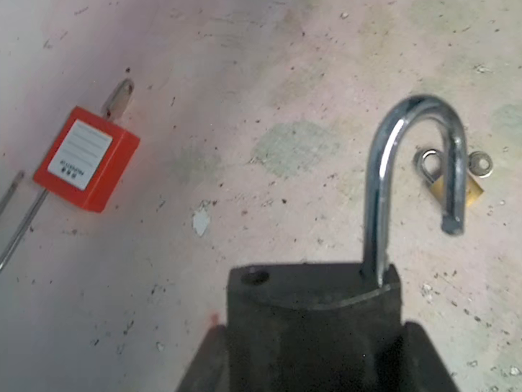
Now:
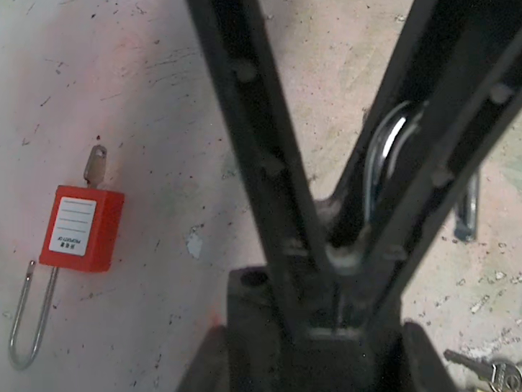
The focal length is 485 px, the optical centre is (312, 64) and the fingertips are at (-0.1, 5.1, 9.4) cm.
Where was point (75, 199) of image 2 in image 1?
[90, 127]
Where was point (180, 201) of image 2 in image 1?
[197, 169]
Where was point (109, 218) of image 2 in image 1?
[119, 160]
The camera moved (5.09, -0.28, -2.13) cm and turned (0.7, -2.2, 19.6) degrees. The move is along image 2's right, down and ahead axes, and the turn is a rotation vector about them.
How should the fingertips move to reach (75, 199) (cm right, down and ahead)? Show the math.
In image 1: (90, 127)
Lens distortion: small
With the camera's turn undone = (90, 127) rotated by (-0.7, 2.2, -19.6) degrees = (146, 199)
Shift in x = 146 − 75 = 71 px
Pixels from centre = 146 − 312 = -166 px
Depth = (focal length × move right − pixels from centre × move ahead) ÷ shift = (485 × 5.09 − (-166) × (-2.13)) ÷ 71 = (2468.65 − 353.58) ÷ 71 = 2115.07 ÷ 71 = 29.8 cm
Right of the camera ≈ -14.6 cm
Down from the camera ≈ 7.7 cm
Offset = (right, down, depth) − fingertips = (-14.6, 7.7, 29.8) − (-0.1, 5.1, 9.4) = (-14.5, 2.6, 20.4) cm
If I closed now, would that point be between the fingertips? no
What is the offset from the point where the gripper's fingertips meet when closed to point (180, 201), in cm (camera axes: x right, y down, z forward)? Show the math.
In image 1: (197, 169)
Lens distortion: small
With the camera's turn undone = (197, 169) rotated by (-0.7, 2.2, -19.6) degrees = (258, 204)
Shift in x = 258 − 180 = 78 px
Pixels from centre = 258 − 312 = -54 px
Depth = (focal length × move right − pixels from centre × move ahead) ÷ shift = (485 × 5.09 − (-54) × (-2.13)) ÷ 78 = (2468.65 − 115.02) ÷ 78 = 2353.63 ÷ 78 = 30.2 cm
Right of the camera ≈ -8.2 cm
Down from the camera ≈ 7.9 cm
Offset = (right, down, depth) − fingertips = (-8.2, 7.9, 30.2) − (-0.1, 5.1, 9.4) = (-8.1, 2.8, 20.8) cm
If I closed now, would that point be between the fingertips? no
